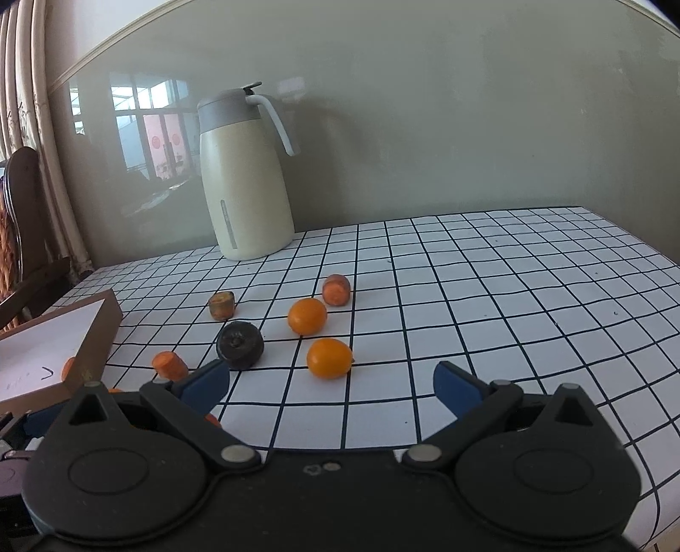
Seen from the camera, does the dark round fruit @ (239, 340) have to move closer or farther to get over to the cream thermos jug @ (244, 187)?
farther
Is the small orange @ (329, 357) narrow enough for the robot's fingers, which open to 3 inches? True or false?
true
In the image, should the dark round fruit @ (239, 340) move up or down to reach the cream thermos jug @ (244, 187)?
up
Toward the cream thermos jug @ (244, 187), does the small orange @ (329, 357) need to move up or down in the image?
up
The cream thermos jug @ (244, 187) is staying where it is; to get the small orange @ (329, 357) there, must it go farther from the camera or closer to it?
farther
